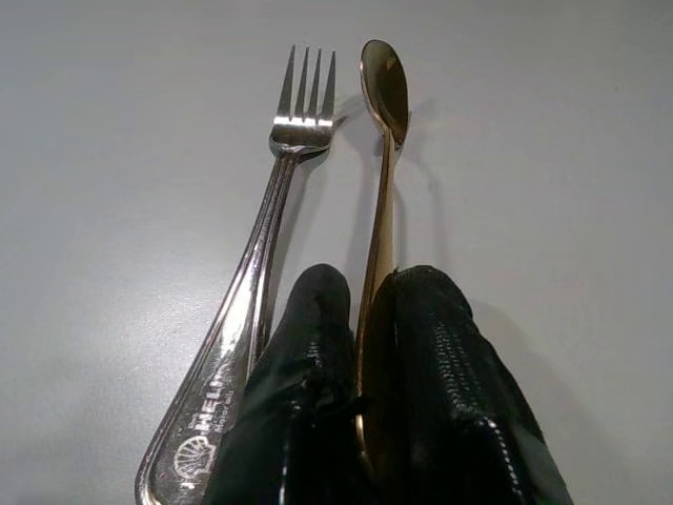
[request] Give me the depth of the slim gold-coloured spoon at (x=386, y=181). Round it.
[reply] 12 centimeters.
[request] What depth does the camera see the spot at (x=435, y=314) at? Round it.
[reply] 7 centimeters.
[request] Which sits closer to the camera, the spot at (x=117, y=273) or the spot at (x=196, y=364), in this frame?
[reply] The spot at (x=196, y=364).
[request] Is the spot at (x=78, y=206) nearer to the point the photo was taken from than the spot at (x=131, y=464)?
[reply] No.
[request] which of the spot at (x=181, y=183) and the spot at (x=53, y=415) does the camera see from farther away
[reply] The spot at (x=181, y=183).
